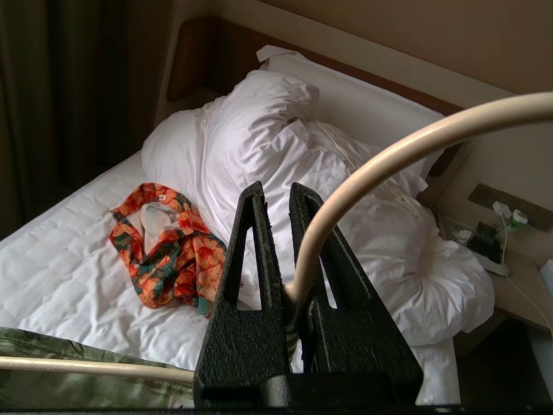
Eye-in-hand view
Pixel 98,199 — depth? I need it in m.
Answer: 1.064 m
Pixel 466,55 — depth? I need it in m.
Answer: 1.411 m
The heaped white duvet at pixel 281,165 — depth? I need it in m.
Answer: 0.904 m
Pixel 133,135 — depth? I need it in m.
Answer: 1.964 m
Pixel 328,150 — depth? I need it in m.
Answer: 0.952 m
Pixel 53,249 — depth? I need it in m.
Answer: 0.876 m
